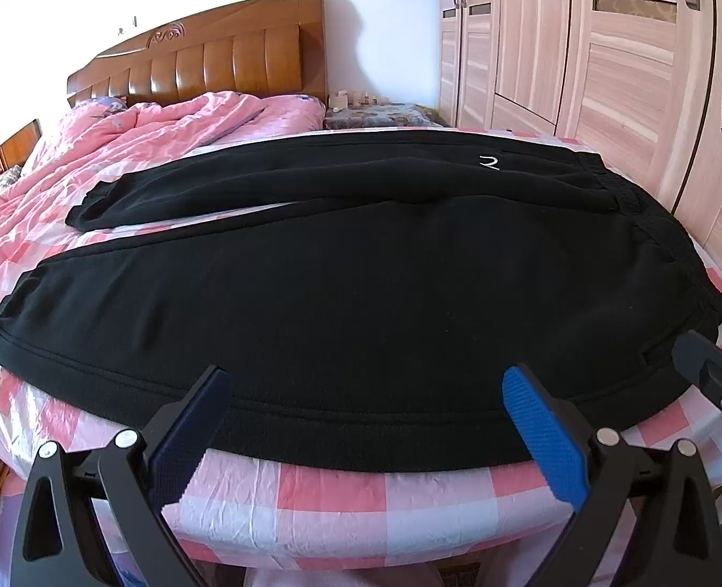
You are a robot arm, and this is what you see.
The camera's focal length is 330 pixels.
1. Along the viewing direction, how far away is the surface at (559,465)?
about 2.6 in
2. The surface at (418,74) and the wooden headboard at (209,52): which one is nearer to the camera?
the wooden headboard at (209,52)
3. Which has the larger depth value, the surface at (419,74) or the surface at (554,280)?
the surface at (419,74)
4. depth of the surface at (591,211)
about 11.5 in
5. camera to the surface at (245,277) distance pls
about 10.0 in
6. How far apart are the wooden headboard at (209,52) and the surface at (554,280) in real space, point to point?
about 71.8 in
